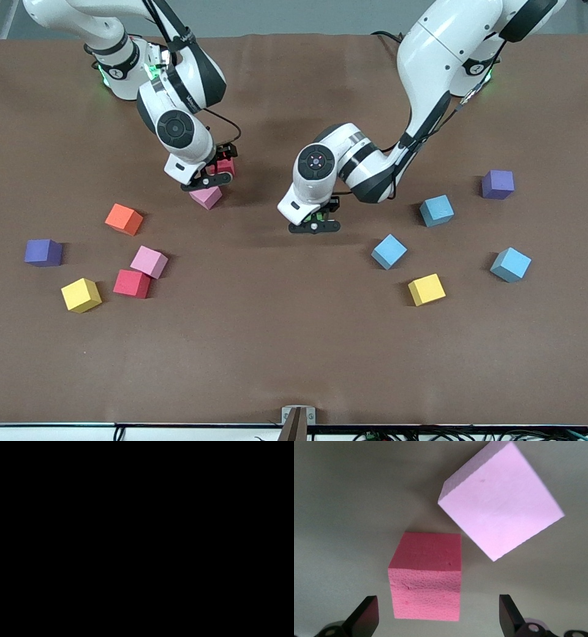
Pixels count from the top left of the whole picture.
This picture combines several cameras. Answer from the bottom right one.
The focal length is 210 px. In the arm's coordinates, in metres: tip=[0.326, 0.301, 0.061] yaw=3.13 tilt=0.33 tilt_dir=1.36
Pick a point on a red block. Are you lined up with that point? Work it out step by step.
Red block: pixel (425, 577)
Going straight down, the gripper lands at: (440, 591)
Error right in the picture: about -0.010 m
Error up in the picture: about 0.016 m
Picture right, in the arm's axes = (cos(yaw), sin(yaw)) = (cos(3.13), sin(3.13)) = (-1.000, 0.012)
Picture up, in the arm's axes = (-sin(yaw), cos(yaw)) = (-0.012, -1.000)
Move = error right * picture right + error up * picture up = -0.010 * (-1.000, 0.012) + 0.016 * (-0.012, -1.000) = (0.010, -0.016) m
Target = tip + move = (0.326, 0.301) + (0.010, -0.016) = (0.336, 0.285) m
Distance to move = sqrt(0.010^2 + (-0.016)^2) = 0.019 m
Lined up (within 0.02 m)? 0.019 < 0.02, so yes
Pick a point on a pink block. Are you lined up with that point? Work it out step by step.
Pink block: pixel (502, 505)
Going straight down, the gripper lands at: (440, 591)
Error right in the picture: about 0.044 m
Error up in the picture: about 0.078 m
Picture right, in the arm's axes = (cos(yaw), sin(yaw)) = (cos(3.13), sin(3.13)) = (-1.000, 0.012)
Picture up, in the arm's axes = (-sin(yaw), cos(yaw)) = (-0.012, -1.000)
Move = error right * picture right + error up * picture up = 0.044 * (-1.000, 0.012) + 0.078 * (-0.012, -1.000) = (-0.045, -0.077) m
Target = tip + move = (0.326, 0.301) + (-0.045, -0.077) = (0.281, 0.224) m
Distance to move = sqrt((-0.045)^2 + (-0.077)^2) = 0.089 m
Lined up (within 0.02 m)? 0.089 >= 0.02, so no
